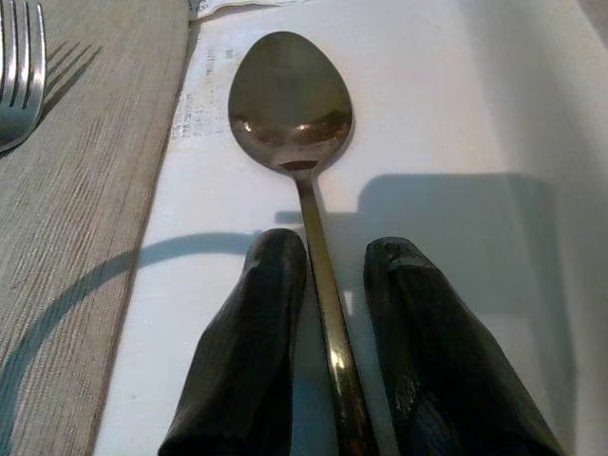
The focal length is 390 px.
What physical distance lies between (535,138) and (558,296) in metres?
0.043

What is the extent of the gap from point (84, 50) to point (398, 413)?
0.173 m

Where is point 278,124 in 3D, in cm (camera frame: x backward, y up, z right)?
(-13.0, 3.4, -0.8)

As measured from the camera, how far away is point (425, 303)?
7.3 cm

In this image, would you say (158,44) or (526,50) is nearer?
(526,50)

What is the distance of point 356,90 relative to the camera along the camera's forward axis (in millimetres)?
133

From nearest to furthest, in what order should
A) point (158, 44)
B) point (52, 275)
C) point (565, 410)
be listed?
point (565, 410), point (52, 275), point (158, 44)

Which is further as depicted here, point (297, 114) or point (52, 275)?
point (297, 114)

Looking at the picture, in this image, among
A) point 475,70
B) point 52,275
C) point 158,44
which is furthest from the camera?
point 158,44

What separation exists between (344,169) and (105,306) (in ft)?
0.252

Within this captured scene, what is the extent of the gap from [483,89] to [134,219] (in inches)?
4.64

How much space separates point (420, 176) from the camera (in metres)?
0.114

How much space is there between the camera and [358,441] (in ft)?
0.253

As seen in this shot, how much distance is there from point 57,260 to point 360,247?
0.083 m

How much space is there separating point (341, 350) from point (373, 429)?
0.059 feet

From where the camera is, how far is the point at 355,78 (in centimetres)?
13.6

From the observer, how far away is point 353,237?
10.3 centimetres

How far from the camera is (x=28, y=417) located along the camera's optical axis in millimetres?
85

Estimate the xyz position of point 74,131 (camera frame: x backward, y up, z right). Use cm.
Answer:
(-13.3, 3.2, -7.9)

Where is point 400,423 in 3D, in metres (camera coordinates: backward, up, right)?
(-0.074, -0.039, 0.019)

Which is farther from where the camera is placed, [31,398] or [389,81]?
[389,81]

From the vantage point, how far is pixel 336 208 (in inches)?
4.32

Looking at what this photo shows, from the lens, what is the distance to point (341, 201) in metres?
0.111
